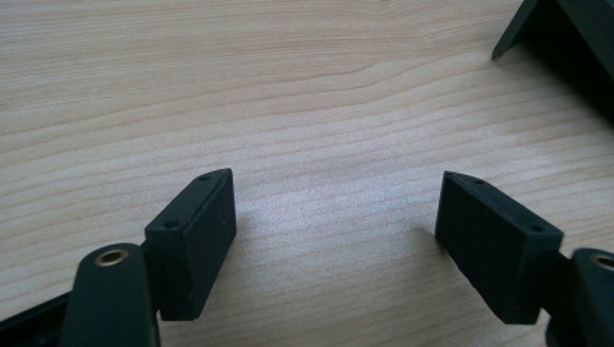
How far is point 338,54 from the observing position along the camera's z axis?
0.151 meters

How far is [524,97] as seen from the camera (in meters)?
0.140

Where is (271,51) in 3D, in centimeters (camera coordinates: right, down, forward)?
(-1.7, -5.9, 15.1)

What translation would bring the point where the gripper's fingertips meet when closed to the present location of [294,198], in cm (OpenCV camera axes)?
(-1.4, 0.2, 0.1)

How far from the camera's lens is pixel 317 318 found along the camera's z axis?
9.5 centimetres

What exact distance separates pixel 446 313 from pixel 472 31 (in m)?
0.140

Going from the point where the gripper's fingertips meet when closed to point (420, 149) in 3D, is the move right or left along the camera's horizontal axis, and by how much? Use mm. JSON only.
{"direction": "right", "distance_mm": 36}

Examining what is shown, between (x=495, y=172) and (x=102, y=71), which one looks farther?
(x=102, y=71)

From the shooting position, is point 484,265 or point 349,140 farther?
point 349,140

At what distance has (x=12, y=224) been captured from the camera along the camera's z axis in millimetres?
107

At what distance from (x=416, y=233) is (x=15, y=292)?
5.11 inches

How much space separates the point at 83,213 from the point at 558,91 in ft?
0.664

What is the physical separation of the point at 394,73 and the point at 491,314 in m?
0.104

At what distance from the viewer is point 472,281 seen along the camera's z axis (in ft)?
0.256

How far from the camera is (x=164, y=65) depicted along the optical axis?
0.145 meters

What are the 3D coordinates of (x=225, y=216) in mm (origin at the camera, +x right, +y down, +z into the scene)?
(-22, 11, 84)

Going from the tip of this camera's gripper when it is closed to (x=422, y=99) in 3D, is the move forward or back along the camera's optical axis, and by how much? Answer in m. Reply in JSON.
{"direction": "forward", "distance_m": 0.025}

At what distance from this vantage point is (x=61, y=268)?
0.101 m

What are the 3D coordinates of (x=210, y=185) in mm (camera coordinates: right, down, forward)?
(-25, 3, 80)

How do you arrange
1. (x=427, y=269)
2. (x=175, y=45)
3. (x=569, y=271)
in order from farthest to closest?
(x=175, y=45) > (x=427, y=269) > (x=569, y=271)

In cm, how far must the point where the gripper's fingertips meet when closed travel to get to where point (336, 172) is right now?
1.0

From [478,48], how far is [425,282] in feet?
0.397

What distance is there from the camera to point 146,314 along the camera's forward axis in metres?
0.048

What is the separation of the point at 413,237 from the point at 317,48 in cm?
9.9

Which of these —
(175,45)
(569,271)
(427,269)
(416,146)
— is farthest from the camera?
(175,45)

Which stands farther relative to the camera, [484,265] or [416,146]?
[416,146]

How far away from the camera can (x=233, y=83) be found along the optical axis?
0.140m
